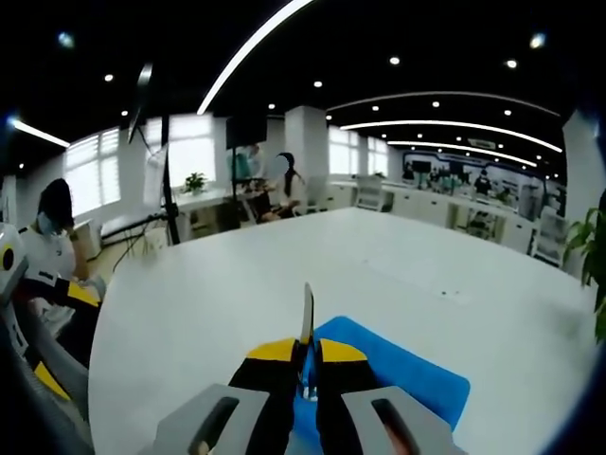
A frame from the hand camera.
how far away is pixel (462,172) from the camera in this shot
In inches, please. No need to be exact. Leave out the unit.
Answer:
150
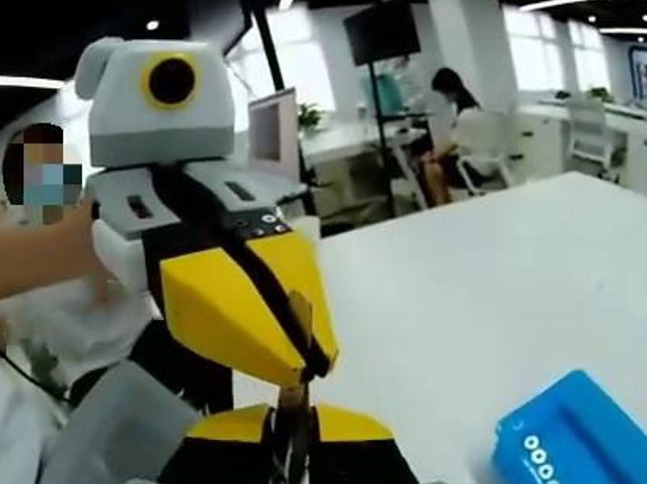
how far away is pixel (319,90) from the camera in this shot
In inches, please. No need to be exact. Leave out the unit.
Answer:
171
